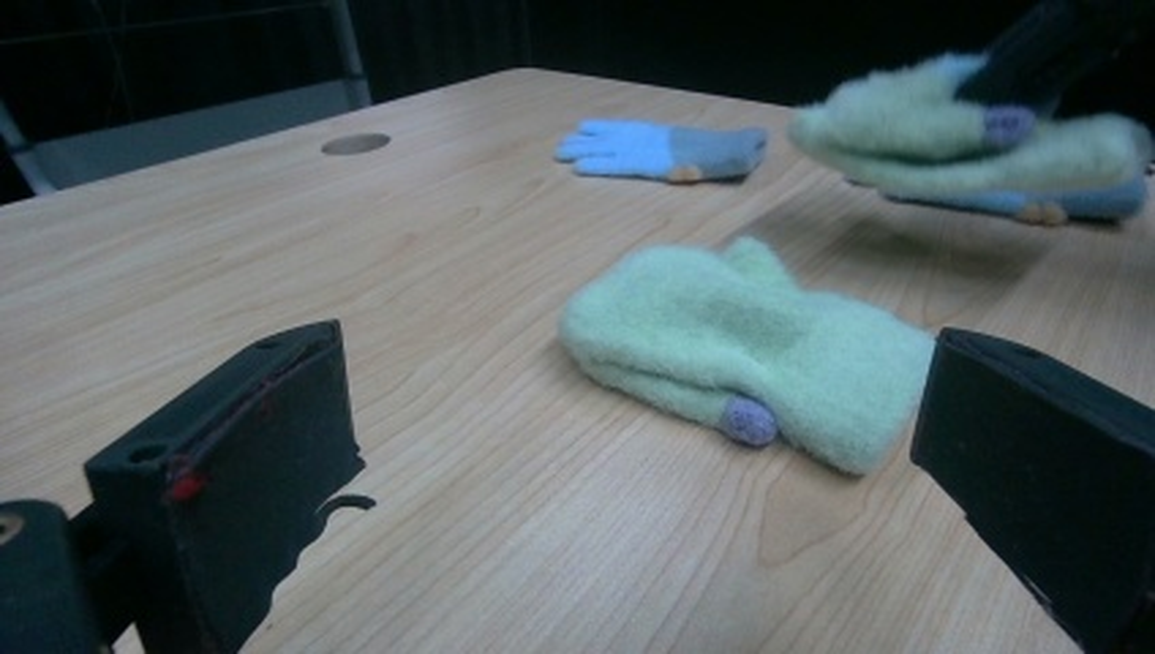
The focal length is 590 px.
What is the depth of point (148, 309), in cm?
25.5
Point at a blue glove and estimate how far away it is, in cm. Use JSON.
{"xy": [614, 148], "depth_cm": 37.4}
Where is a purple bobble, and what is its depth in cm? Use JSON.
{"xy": [747, 426], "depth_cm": 16.9}
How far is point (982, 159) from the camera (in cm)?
20.7
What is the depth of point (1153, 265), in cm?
24.8
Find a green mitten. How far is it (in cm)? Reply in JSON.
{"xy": [695, 331], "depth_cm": 18.7}
